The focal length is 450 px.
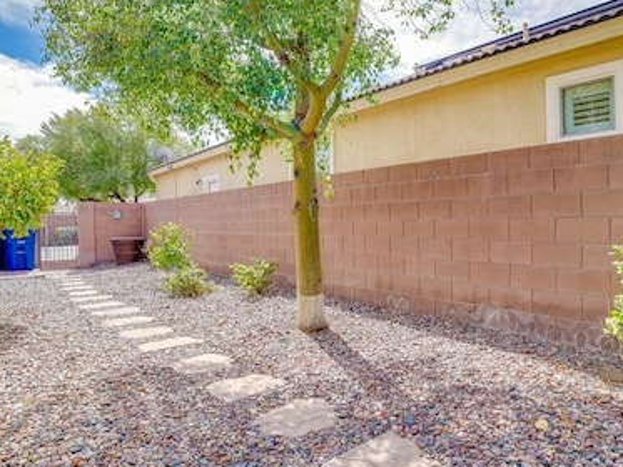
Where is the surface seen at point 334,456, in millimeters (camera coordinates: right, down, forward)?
(137, 1245, 2537)

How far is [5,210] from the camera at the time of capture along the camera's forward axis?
6.00m

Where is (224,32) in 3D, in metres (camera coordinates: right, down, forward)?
(-0.79, -1.85, 4.19)

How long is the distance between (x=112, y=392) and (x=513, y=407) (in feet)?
9.60

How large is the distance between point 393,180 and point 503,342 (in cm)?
258

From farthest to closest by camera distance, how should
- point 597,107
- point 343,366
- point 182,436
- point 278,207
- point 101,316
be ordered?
point 278,207, point 101,316, point 597,107, point 343,366, point 182,436

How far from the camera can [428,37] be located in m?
5.31

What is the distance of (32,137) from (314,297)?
2660 centimetres

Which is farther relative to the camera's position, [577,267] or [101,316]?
[101,316]

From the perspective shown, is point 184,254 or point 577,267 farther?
point 184,254

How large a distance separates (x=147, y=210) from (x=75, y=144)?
12.2 meters

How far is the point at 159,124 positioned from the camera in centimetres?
534

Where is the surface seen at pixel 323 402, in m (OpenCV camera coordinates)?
(0.09, 1.22, 3.26)

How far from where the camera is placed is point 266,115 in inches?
191

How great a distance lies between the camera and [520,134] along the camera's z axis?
5.58m

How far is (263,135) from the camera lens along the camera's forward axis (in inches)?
198

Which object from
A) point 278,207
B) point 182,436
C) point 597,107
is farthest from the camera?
point 278,207

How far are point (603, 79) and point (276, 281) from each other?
19.1ft

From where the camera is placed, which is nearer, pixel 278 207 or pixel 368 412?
pixel 368 412

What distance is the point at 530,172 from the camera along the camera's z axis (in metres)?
4.51

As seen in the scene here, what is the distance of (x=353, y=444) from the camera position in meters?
2.65

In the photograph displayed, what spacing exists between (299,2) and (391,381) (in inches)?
132

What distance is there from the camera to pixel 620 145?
3.82m
